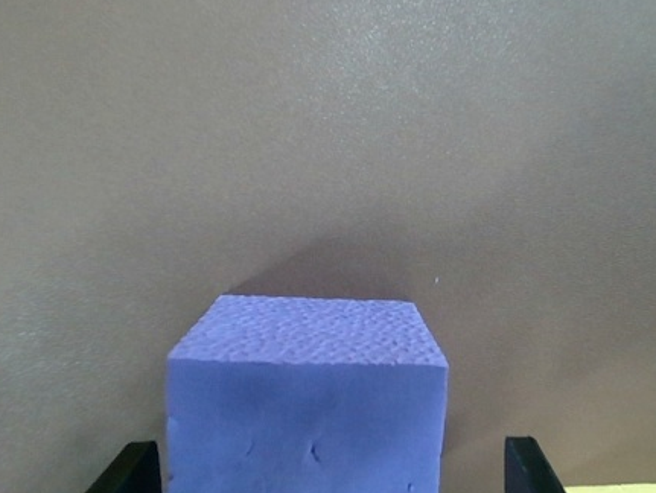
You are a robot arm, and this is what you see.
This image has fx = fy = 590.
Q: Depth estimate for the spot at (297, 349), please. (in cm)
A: I'd say 13.6 cm.
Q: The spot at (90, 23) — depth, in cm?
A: It's roughly 17.2 cm from the lens.
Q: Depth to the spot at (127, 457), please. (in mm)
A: I'd say 143 mm.
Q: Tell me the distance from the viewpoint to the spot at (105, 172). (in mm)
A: Somewhere near 178 mm.
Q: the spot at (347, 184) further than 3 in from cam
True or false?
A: true
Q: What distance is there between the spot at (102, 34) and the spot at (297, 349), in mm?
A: About 108 mm.
